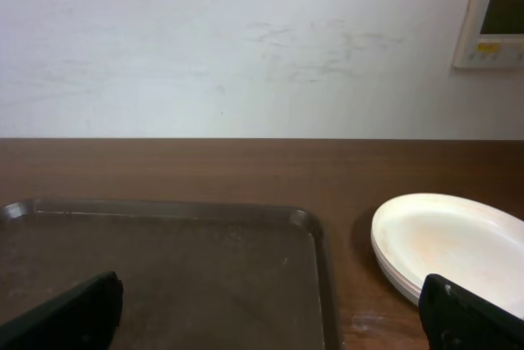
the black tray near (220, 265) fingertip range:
245mm
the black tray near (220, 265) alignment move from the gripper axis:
51mm to the left, 151mm down
